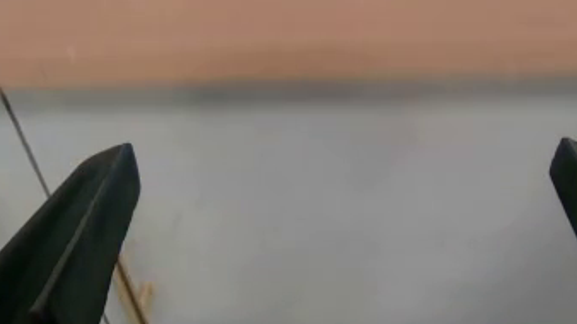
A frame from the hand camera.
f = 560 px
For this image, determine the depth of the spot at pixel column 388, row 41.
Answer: 0.231 meters.
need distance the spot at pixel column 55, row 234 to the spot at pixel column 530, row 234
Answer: 0.296 meters.
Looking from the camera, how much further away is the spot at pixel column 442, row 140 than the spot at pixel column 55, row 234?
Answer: 0.176 meters.
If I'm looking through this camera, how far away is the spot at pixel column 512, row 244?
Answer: 0.330 meters.
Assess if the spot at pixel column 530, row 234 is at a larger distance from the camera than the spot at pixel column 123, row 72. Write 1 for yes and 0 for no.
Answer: 1
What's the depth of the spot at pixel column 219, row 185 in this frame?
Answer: 0.293 meters.
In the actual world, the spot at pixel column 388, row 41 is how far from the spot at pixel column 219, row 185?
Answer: 0.118 meters.
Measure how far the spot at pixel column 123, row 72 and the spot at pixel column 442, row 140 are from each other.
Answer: 0.154 meters.
